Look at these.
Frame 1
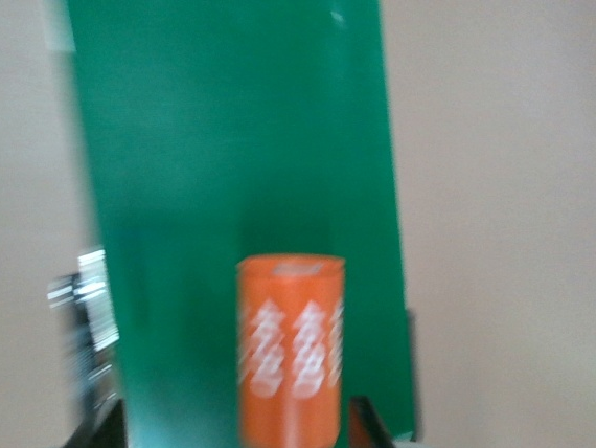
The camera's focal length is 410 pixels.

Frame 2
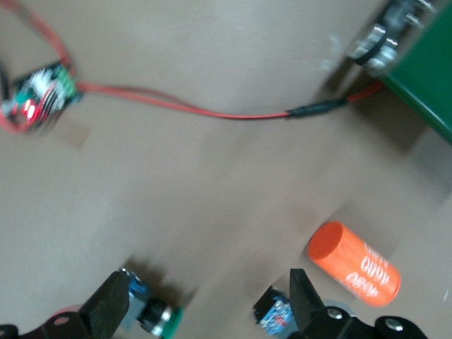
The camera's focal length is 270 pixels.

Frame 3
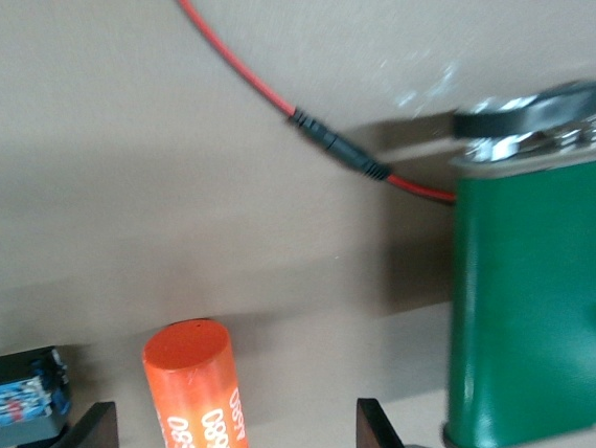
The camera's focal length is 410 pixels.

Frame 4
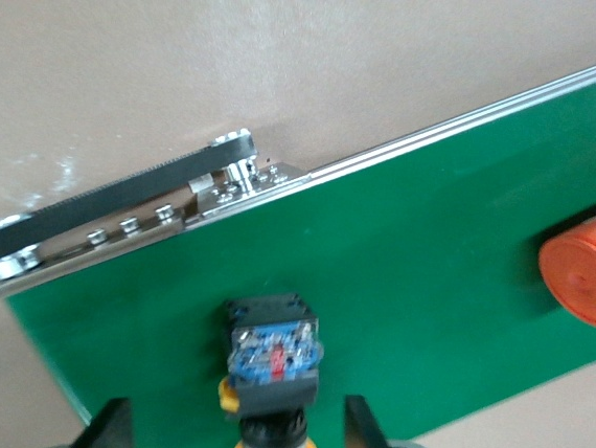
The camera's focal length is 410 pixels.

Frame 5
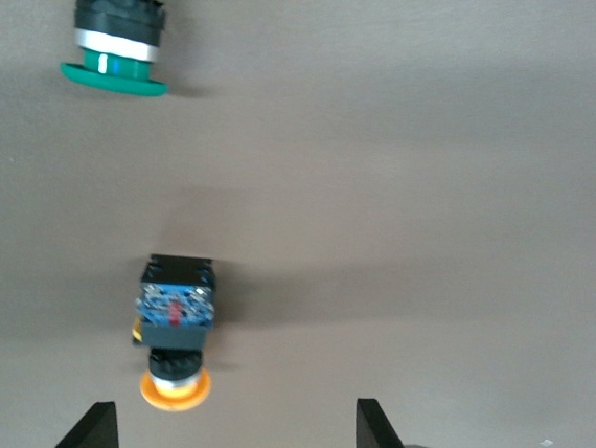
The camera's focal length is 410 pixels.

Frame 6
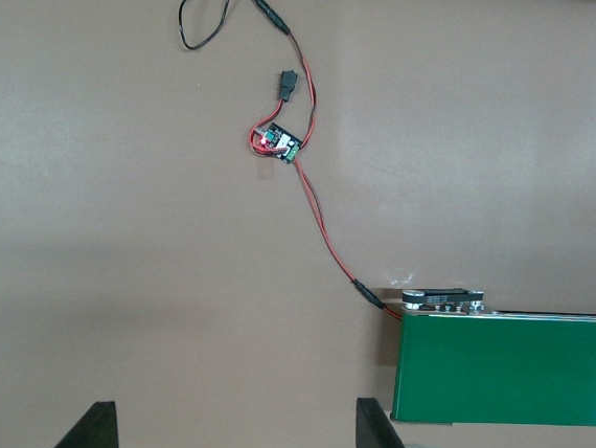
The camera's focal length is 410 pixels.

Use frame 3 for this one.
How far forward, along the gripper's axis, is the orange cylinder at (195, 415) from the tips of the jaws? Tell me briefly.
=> Approx. 1.6 in.
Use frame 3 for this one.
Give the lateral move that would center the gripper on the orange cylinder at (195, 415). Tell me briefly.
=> I'd say 1.0 in left.
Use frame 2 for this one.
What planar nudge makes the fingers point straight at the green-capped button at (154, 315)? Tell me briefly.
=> Translate 2.4 in left and 3.2 in down.
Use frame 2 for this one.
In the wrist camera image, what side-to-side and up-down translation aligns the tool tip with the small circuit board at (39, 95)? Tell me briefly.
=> Slide 5.9 in left and 4.8 in up.
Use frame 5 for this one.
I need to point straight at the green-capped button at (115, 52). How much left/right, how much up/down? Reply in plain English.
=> 1.6 in left and 5.3 in up in the gripper's own frame.
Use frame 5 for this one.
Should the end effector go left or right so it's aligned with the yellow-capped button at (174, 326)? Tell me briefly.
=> Left, no doubt.
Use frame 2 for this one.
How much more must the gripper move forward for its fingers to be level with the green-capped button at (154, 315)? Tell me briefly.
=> Around 3.4 in forward.
